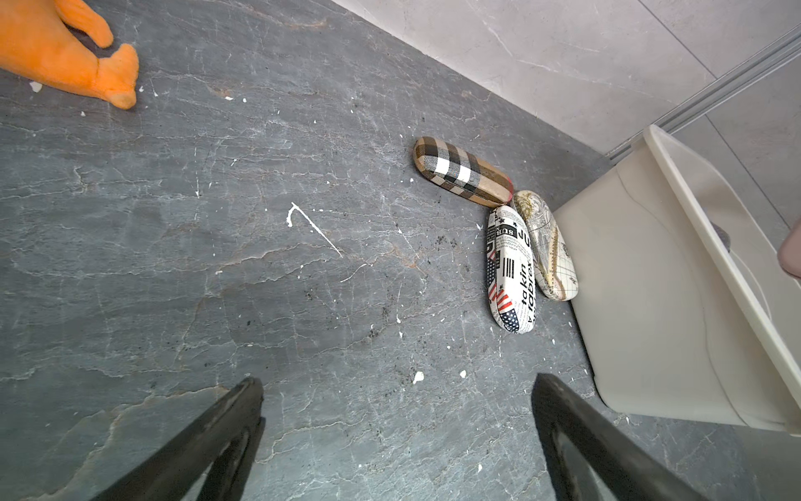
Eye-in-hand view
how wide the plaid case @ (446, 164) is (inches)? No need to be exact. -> ~2 in.
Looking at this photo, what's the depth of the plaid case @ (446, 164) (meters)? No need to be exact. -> ~0.35 m.
